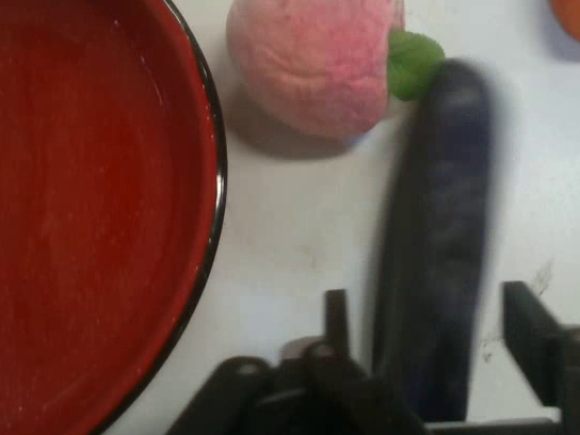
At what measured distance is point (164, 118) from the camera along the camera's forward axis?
0.271m

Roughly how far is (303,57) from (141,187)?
93mm

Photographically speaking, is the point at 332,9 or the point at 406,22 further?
the point at 406,22

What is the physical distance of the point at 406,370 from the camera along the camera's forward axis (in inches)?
9.44

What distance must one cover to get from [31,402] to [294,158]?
14.3 cm

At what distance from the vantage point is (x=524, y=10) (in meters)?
0.289

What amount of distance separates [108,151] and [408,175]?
12.6 centimetres

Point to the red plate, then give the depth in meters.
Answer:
[74, 200], 0.270 meters

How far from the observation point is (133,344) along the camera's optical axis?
0.259 meters

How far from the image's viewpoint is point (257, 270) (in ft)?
0.889

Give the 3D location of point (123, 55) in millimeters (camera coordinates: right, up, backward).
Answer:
(-69, 67, -270)

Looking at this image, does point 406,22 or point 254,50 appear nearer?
point 254,50

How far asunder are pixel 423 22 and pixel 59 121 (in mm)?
164

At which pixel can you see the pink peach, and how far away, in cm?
(315, 41), 22.1 cm

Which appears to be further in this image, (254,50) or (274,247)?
(274,247)

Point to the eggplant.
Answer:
(435, 242)

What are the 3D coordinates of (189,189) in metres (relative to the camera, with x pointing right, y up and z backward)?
(-0.041, 0.012, -0.263)

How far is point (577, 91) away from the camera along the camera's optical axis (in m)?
0.284

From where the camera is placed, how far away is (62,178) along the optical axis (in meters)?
0.271

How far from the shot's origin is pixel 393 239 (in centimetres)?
26.8
